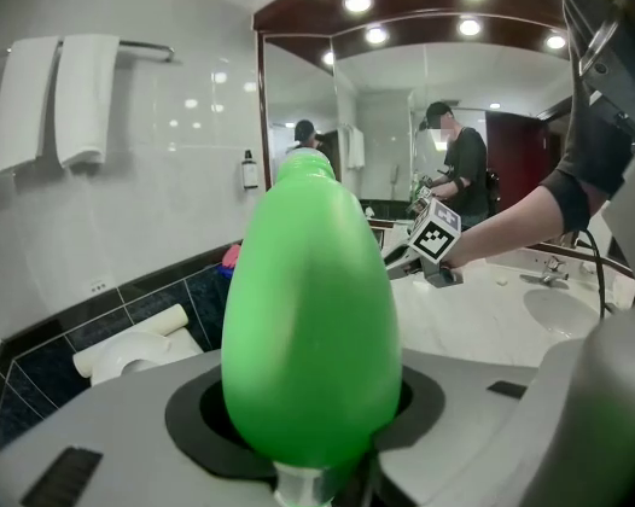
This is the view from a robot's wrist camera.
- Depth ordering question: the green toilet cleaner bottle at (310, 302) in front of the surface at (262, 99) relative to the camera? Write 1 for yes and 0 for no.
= 1
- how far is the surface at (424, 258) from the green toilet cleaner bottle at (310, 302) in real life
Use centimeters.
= 31.4
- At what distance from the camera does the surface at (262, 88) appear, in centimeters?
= 66.2
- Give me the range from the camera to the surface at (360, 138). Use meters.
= 1.769
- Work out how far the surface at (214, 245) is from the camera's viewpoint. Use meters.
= 0.670
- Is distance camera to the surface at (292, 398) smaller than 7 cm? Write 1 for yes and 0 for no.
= 1
